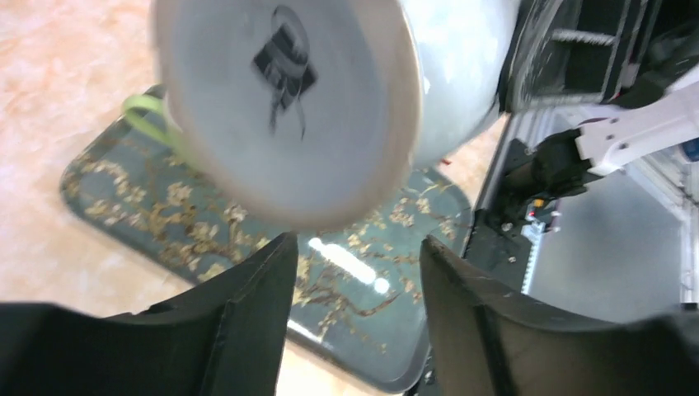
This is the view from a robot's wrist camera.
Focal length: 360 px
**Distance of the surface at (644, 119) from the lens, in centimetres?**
42.8 cm

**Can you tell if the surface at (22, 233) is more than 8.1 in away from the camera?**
yes

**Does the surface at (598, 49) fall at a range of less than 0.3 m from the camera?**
yes

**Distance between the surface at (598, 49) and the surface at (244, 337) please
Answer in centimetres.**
16.6 cm

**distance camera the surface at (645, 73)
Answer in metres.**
0.233 m

